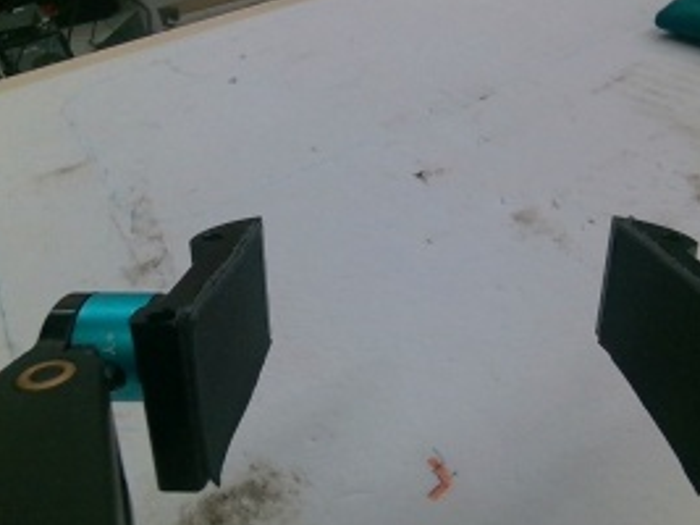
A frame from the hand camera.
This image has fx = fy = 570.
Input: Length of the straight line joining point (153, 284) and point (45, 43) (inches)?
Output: 61.2 in
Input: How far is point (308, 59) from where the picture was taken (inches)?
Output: 14.0 in
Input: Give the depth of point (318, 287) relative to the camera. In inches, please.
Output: 8.2 in
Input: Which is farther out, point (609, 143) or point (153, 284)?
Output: Point (609, 143)
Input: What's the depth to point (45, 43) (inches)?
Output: 58.5 in
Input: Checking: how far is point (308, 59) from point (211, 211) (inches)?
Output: 6.0 in
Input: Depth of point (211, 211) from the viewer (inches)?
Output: 9.9 in
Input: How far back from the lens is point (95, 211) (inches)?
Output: 10.3 in
